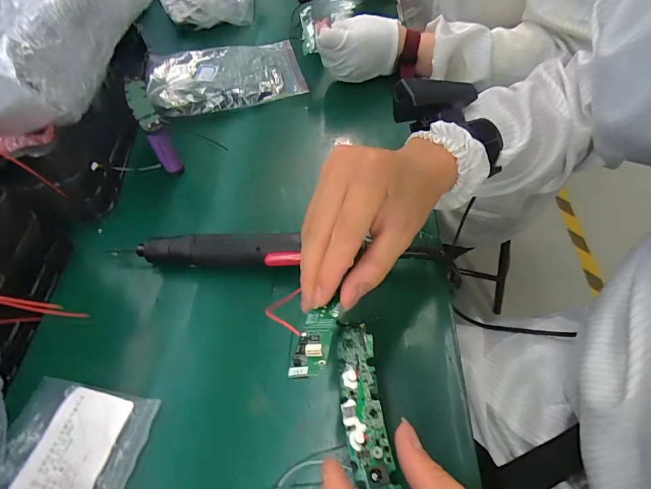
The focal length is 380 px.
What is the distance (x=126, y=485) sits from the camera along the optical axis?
0.906 feet

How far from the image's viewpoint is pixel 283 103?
0.54 meters

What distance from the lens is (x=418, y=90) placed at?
0.32m

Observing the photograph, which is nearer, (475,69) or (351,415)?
(351,415)

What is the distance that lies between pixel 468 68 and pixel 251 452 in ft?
1.66

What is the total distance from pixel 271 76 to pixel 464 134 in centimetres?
37.5

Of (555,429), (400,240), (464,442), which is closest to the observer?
(400,240)

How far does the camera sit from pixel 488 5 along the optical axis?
506 millimetres

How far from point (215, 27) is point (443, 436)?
724 millimetres

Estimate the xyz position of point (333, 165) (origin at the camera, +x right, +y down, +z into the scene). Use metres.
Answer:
(0.005, -0.051, 0.243)

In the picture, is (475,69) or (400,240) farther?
(475,69)

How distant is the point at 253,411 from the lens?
0.30 metres

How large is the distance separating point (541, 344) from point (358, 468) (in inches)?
11.13

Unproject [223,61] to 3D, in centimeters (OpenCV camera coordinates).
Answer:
(-16.2, -28.9, 59.6)

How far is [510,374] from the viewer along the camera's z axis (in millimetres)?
389

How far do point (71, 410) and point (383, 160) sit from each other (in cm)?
31.4

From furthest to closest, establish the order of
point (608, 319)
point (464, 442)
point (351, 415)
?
point (608, 319) > point (464, 442) > point (351, 415)

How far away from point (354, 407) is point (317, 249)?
0.10 metres

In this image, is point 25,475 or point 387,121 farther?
point 387,121

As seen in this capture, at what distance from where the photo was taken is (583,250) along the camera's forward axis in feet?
2.99

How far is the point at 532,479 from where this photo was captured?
0.34m

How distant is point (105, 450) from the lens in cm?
28.9

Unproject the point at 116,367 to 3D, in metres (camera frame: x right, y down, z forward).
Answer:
(-0.188, 0.110, 0.340)
